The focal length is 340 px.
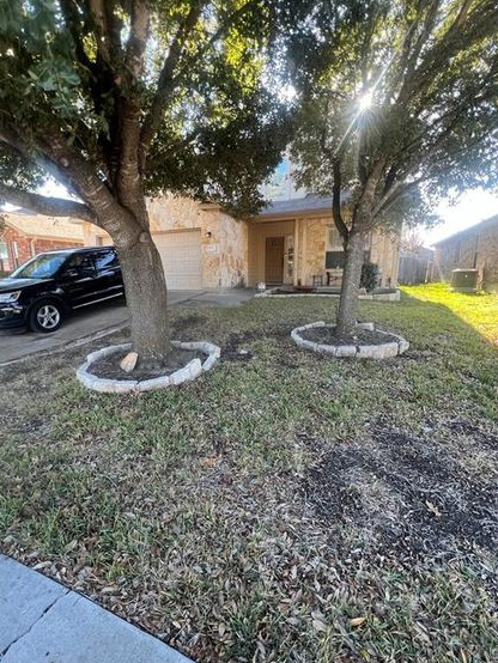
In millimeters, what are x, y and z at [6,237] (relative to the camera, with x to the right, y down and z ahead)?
(-12387, -4781, 16782)

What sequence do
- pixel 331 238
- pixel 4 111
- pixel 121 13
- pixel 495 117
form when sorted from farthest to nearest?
pixel 331 238, pixel 495 117, pixel 121 13, pixel 4 111

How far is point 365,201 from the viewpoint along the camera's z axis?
481cm

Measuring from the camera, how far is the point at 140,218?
3943mm

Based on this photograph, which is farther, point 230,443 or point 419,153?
point 419,153

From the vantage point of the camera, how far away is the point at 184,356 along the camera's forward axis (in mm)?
4628

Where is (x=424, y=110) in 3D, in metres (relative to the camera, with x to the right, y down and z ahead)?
(2.29, -2.89, 4.55)

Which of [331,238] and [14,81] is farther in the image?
[331,238]

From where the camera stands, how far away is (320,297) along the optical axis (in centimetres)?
1016

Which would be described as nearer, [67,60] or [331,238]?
[67,60]

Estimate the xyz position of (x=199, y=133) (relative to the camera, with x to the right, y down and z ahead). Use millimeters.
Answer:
(-695, -2734, 4674)

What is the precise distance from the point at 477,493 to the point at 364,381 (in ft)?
5.90

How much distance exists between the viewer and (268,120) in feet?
15.4

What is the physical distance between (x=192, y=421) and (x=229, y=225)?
9.71 m

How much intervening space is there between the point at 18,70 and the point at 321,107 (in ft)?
11.7

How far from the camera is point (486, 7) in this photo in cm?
375

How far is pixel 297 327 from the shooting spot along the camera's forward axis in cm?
645

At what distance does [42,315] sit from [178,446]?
538 centimetres

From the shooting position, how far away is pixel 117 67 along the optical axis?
9.59ft

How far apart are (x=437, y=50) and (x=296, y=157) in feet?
7.41

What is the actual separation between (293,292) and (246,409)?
865 cm

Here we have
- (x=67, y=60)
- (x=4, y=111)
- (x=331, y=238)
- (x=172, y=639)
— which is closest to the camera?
(x=172, y=639)

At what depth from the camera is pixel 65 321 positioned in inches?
289
